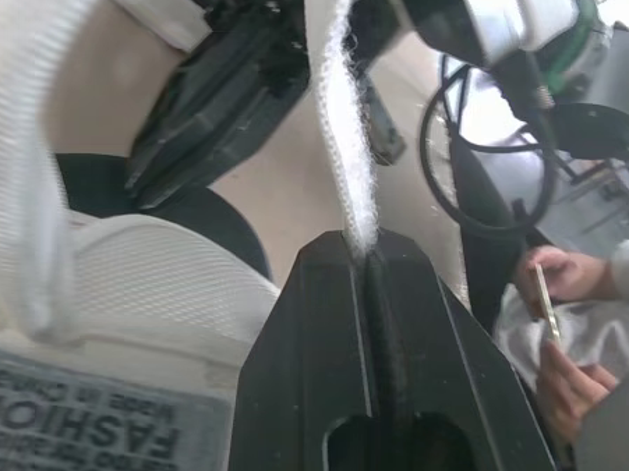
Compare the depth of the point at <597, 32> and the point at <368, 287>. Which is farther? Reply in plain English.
As for the point at <597, 32> and the point at <368, 287>, the farther away is the point at <597, 32>.
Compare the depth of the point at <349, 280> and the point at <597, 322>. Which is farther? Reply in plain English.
As for the point at <349, 280> and the point at <597, 322>, the farther away is the point at <597, 322>.
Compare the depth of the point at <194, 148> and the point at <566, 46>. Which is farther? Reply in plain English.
As for the point at <194, 148> and the point at <566, 46>, the farther away is the point at <566, 46>.
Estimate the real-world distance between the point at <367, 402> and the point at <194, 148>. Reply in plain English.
Measured point to point, the point at <367, 402> and the point at <194, 148> are 11.6 centimeters apart.
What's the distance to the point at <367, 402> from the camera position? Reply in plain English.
The point at <367, 402> has a depth from the camera of 5.8 centimeters.
